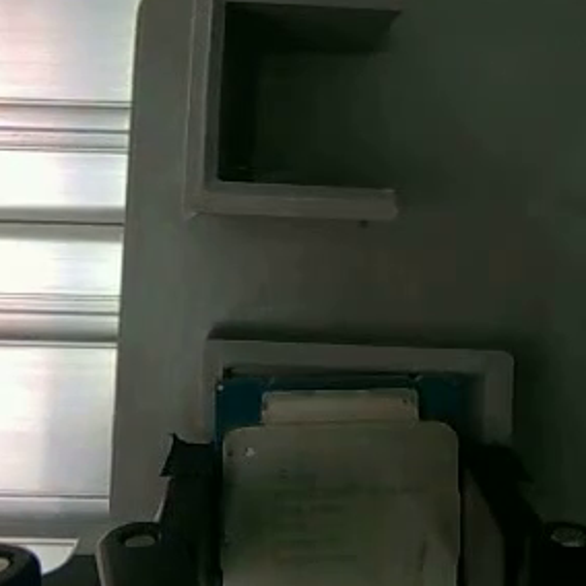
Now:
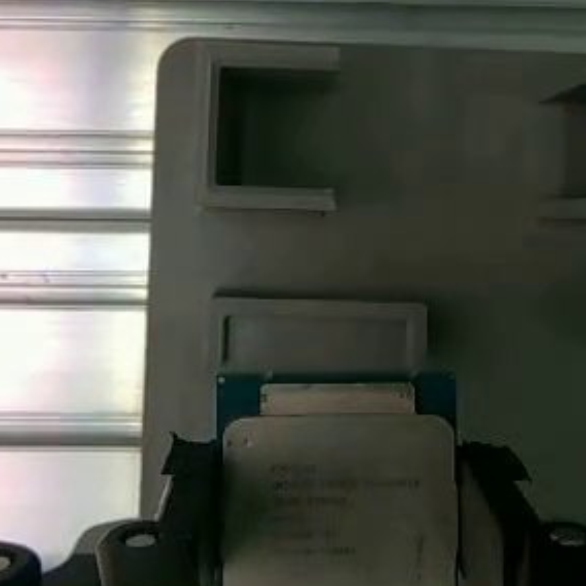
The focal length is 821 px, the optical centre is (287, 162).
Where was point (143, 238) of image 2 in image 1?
[115, 250]
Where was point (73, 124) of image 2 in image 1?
[25, 91]
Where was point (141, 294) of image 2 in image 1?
[111, 326]
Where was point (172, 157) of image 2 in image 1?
[156, 140]
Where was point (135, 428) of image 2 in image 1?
[96, 507]
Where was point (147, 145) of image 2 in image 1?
[123, 122]
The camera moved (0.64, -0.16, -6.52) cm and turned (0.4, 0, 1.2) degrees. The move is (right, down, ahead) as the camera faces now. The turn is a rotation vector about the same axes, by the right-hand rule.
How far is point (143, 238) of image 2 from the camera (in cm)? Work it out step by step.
In image 1: (115, 250)
Lens distortion: small
Without the rotation = (115, 250) rotated by (-0.4, 0, -1.2) degrees = (117, 259)
Shift in x = 117 − 143 = -26 px
Pixels from centre = 117 − 287 = -170 px
Depth = (focal length × move right − pixels from centre × move ahead) / shift = (821 × 0.64 − (-170) × (-6.52)) / (-26) = (525.44 − 1108.4) / (-26) = -582.96 / (-26) = 22.4 cm
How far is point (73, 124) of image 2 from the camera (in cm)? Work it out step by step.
In image 1: (25, 91)
Lens distortion: small
Without the rotation = (25, 91) rotated by (-0.4, 0, -1.2) degrees = (24, 102)
Shift in x = 24 − 73 = -49 px
Pixels from centre = 24 − 287 = -263 px
Depth = (focal length × move right − pixels from centre × move ahead) / shift = (821 × 0.64 − (-263) × (-6.52)) / (-49) = (525.44 − 1714.76) / (-49) = -1189.32 / (-49) = 24.3 cm
